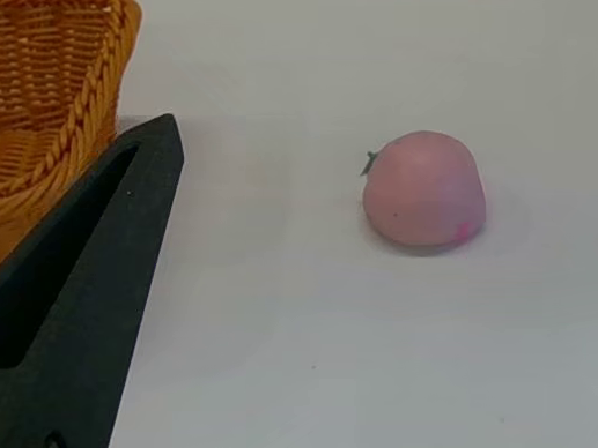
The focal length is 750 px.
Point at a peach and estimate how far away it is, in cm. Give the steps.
Location: (425, 189)
Opposite edges: (407, 134), (436, 251)
Size in the image = √((436 − 407)² + (251 − 134)²) = 121 px
Actual size ≈ 5.8 cm
Depth = focal length × actual size ÷ size in the image = 750 × 5.8 ÷ 121 = 36.0 cm
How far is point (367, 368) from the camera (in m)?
0.319
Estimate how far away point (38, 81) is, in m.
0.437
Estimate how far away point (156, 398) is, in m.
0.309
